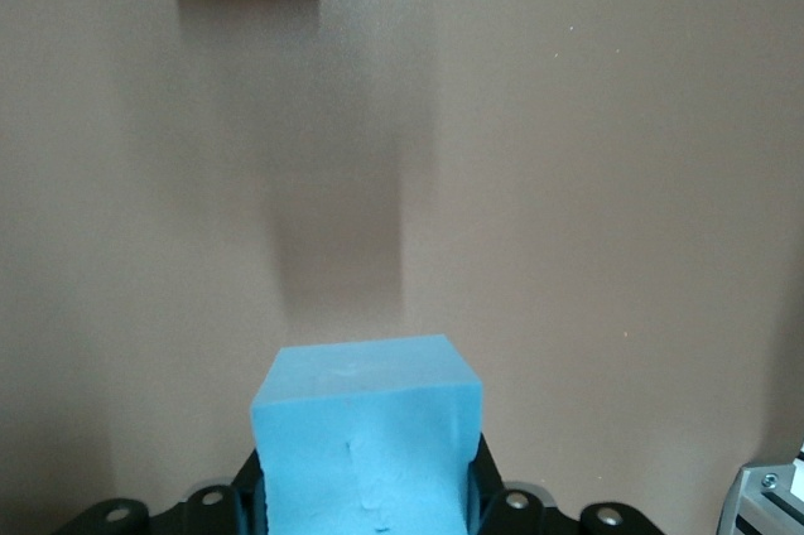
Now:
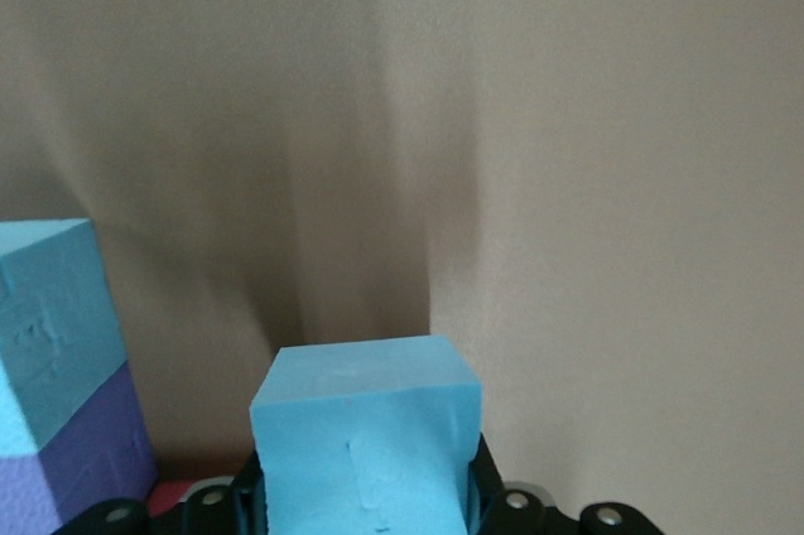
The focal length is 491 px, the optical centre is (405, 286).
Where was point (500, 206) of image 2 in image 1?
hidden
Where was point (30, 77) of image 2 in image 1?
out of view
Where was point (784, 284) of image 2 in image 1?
hidden
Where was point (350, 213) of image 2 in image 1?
[155, 480]
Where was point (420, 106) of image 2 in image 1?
[204, 419]
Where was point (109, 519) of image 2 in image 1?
on the gripper
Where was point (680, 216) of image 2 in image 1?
hidden
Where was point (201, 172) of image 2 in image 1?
[48, 455]
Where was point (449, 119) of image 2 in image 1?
[224, 426]
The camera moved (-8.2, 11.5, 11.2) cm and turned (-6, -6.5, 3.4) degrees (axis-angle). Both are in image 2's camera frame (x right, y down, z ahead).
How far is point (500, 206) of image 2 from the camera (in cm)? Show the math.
Match in image 1: hidden, so can't triangulate
Depth ≈ 18.9 cm
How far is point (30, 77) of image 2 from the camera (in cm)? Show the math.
Match in image 1: out of view, so can't triangulate
Depth ≈ 16.4 cm
